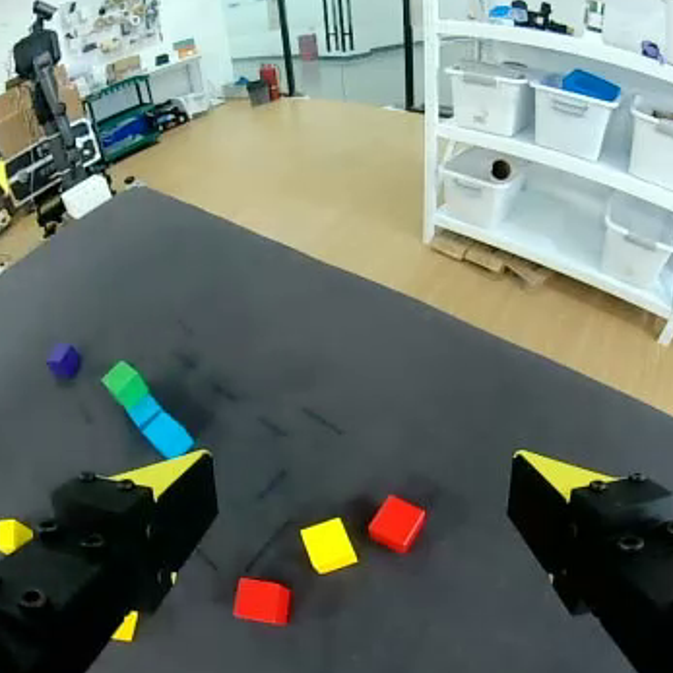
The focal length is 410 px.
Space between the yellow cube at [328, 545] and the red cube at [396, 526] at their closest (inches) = 0.6
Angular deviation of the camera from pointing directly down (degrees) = 44
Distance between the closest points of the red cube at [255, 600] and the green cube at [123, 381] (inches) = 7.6
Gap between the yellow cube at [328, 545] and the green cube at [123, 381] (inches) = 7.9
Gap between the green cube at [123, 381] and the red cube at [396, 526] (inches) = 9.3
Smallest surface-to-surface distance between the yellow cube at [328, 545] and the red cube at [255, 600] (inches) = 1.0
